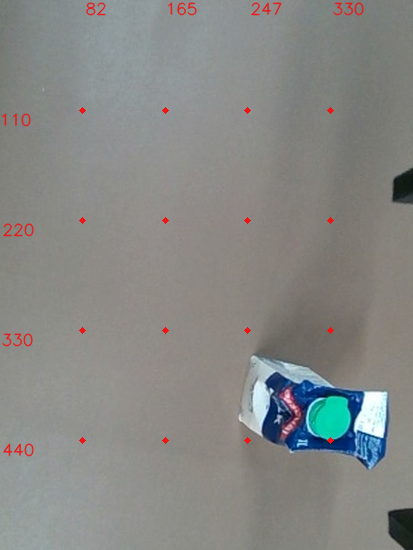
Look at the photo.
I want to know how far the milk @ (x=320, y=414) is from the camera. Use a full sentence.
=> The depth of the milk @ (x=320, y=414) is 38.7 cm.
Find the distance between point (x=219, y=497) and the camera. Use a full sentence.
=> Judging by eye, point (x=219, y=497) is 56.1 cm from the camera.
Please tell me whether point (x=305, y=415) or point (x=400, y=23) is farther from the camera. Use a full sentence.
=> Of point (x=305, y=415) and point (x=400, y=23), the camera is farther from point (x=400, y=23).
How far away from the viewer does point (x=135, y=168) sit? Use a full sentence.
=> The distance between the lens and point (x=135, y=168) is 57.8 cm.
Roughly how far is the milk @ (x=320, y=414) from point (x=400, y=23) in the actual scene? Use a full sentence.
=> The 3D distance between the milk @ (x=320, y=414) and point (x=400, y=23) comes to 50.4 cm.
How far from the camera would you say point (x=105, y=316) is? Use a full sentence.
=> In this image, the depth of point (x=105, y=316) is roughly 55.9 cm.
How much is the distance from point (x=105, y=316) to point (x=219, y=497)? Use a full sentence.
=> Point (x=105, y=316) and point (x=219, y=497) are 23.8 cm apart.
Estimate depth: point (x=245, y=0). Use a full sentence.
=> In camera coordinates, point (x=245, y=0) has a depth of 61.2 cm.
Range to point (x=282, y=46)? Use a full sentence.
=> The distance from the camera to point (x=282, y=46) is 61.5 cm.
